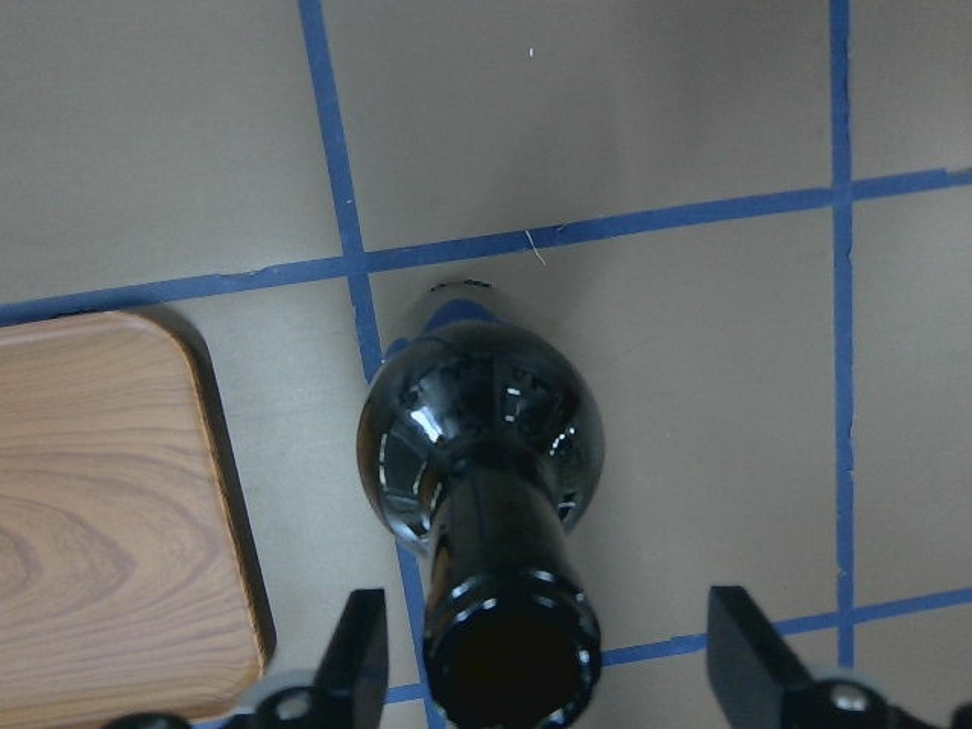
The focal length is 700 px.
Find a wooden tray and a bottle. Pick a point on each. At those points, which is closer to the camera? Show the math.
Wooden tray: at (129, 615), depth ≈ 37.0 cm
Bottle: at (480, 439), depth ≈ 17.4 cm
Depths: 17.4 < 37.0
Closer: bottle
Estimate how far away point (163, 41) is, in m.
0.309
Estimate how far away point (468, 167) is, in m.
0.331
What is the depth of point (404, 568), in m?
0.378
